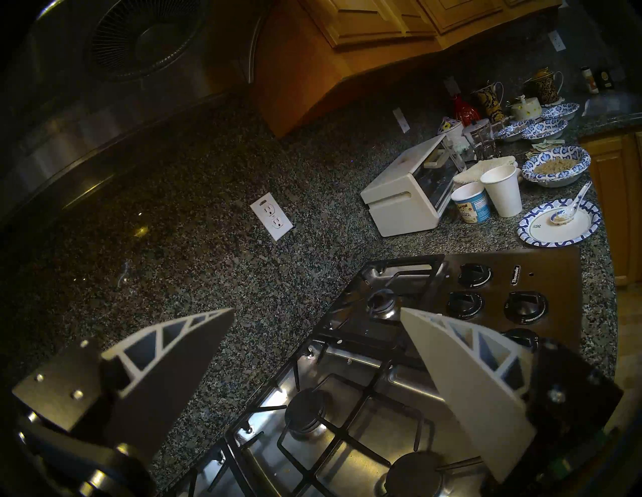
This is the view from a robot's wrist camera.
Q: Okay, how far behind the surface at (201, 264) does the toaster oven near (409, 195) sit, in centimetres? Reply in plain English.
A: 17.0 centimeters, approximately.
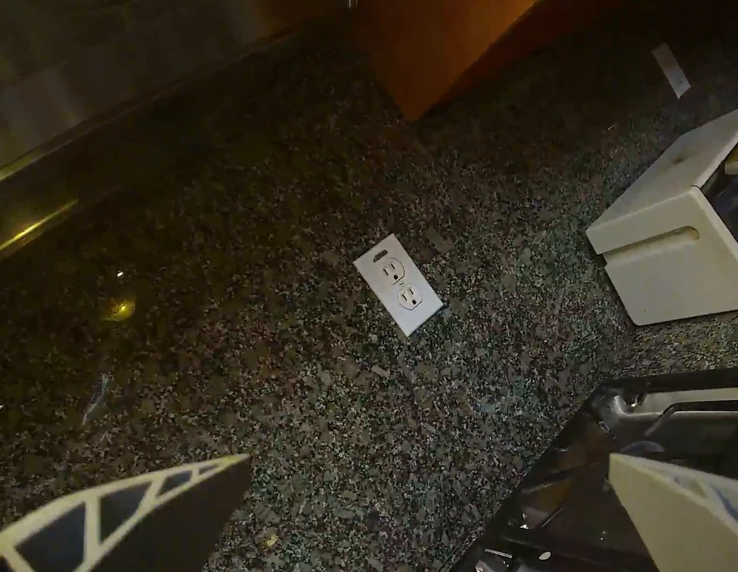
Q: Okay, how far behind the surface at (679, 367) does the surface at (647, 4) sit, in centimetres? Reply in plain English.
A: 37.5 centimeters, approximately.
